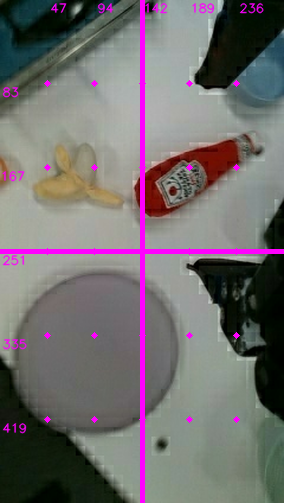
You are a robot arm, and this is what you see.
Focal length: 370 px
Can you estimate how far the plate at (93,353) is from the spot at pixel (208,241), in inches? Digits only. 9.5
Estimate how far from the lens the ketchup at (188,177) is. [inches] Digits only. 20.8
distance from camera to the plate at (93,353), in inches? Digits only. 20.7
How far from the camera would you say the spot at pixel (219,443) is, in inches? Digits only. 21.9
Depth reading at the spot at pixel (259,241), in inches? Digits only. 22.2
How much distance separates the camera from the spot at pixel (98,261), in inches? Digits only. 21.5
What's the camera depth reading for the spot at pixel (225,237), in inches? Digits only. 22.3
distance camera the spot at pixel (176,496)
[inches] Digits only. 21.5
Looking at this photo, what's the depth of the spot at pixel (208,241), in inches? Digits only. 22.3
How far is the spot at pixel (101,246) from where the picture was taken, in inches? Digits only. 21.6
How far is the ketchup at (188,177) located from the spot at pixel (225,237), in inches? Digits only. 4.4
